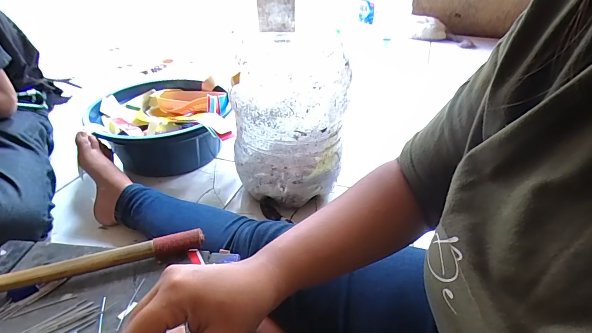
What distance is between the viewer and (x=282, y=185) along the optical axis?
66.6 cm

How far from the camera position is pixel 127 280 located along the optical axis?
0.343 meters

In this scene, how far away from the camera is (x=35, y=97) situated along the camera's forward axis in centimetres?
85.8

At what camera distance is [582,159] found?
0.160 m

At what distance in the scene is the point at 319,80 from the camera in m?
0.566

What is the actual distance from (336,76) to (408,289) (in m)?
0.372

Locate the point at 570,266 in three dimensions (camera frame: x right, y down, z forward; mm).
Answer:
(129, 47, 156)

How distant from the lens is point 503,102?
0.212 meters

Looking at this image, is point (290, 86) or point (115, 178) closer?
point (290, 86)

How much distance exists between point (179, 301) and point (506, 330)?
0.183 metres

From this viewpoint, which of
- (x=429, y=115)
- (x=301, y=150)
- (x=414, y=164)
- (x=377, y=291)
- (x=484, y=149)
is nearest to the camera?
(x=484, y=149)

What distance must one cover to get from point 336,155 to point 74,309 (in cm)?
50.1

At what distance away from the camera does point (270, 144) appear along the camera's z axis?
621 mm

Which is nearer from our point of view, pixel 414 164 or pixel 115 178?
pixel 414 164

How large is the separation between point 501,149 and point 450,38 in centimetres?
208.7

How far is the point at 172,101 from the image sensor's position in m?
0.967

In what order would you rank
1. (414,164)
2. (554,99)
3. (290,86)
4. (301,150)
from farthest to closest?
1. (301,150)
2. (290,86)
3. (414,164)
4. (554,99)

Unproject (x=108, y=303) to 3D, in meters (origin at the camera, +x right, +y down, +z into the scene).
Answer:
(-0.182, 0.133, 0.321)

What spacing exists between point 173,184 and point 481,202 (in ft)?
2.381

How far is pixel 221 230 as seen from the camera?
0.538m

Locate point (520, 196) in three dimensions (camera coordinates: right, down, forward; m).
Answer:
(0.123, 0.016, 0.181)

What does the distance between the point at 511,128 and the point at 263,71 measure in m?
0.434

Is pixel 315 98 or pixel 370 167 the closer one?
pixel 315 98
